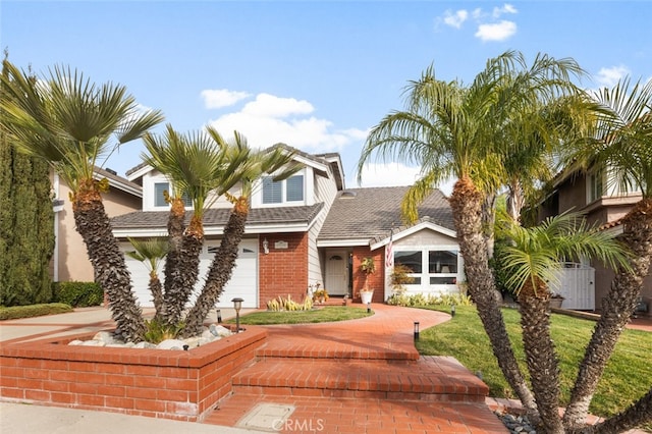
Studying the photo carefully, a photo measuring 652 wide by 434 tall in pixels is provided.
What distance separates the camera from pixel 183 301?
571 cm

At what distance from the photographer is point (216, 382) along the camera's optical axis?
15.4 feet

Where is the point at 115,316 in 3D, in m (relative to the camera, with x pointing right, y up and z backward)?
(-2.82, -1.33, -5.29)

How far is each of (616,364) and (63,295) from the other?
1716 centimetres

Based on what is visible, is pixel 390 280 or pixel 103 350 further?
pixel 390 280

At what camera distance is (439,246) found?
16.0 meters

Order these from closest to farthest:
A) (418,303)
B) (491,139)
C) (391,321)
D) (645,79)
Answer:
1. (645,79)
2. (491,139)
3. (391,321)
4. (418,303)

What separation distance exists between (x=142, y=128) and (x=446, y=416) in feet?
17.3

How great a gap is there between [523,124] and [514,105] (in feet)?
0.86

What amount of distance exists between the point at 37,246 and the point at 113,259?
1175 cm

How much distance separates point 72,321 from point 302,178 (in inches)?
359

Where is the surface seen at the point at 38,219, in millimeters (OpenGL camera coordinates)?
(-10492, -93, -14367)

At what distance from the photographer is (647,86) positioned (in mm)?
4012

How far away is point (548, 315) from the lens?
407 cm

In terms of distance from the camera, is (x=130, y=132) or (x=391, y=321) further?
(x=391, y=321)

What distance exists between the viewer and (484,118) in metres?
4.74

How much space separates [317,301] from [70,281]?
32.3 feet

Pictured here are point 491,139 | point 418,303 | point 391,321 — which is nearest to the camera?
point 491,139

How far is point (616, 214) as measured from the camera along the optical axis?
13.9 meters

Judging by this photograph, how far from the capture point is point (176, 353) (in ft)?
14.6

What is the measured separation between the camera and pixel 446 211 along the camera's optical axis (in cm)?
1847

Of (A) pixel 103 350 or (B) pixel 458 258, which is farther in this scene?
(B) pixel 458 258

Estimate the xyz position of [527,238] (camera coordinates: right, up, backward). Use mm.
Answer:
(2040, -222, -3996)
